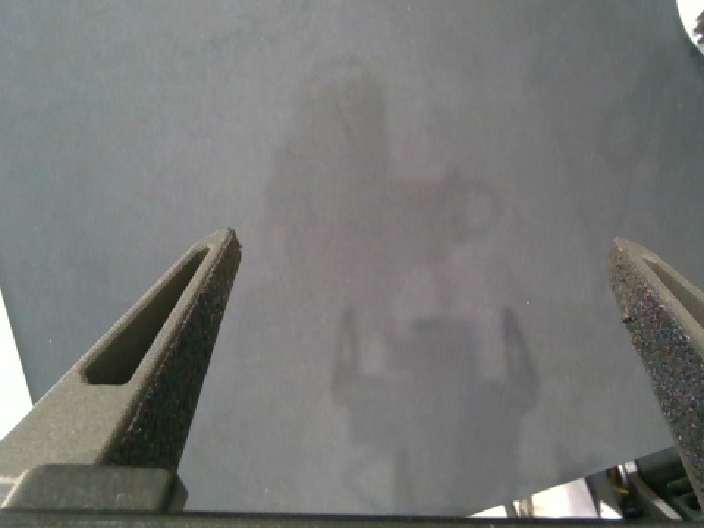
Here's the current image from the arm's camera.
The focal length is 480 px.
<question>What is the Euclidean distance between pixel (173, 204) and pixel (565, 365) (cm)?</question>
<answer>They're about 29.5cm apart.</answer>
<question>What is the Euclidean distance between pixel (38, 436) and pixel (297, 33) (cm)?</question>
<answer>They're about 33.9cm apart.</answer>
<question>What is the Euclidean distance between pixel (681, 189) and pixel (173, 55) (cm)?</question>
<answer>They're about 37.3cm apart.</answer>
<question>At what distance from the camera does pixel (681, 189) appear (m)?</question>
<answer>It's about 0.303m away.</answer>
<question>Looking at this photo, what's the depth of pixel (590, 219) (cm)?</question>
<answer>It's about 31.0cm away.</answer>
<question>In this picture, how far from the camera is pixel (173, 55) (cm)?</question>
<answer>36.1cm, roughly.</answer>
